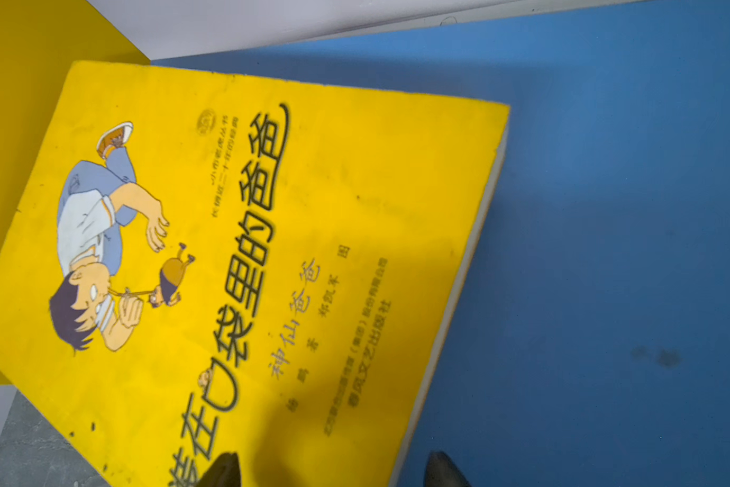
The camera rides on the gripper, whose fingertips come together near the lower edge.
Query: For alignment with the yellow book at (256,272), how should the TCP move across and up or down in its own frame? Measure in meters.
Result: The gripper should go 0.022 meters to the left and 0.037 meters up.
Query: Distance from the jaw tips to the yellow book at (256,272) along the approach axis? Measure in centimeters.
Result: 3.8 centimeters from the fingertips.
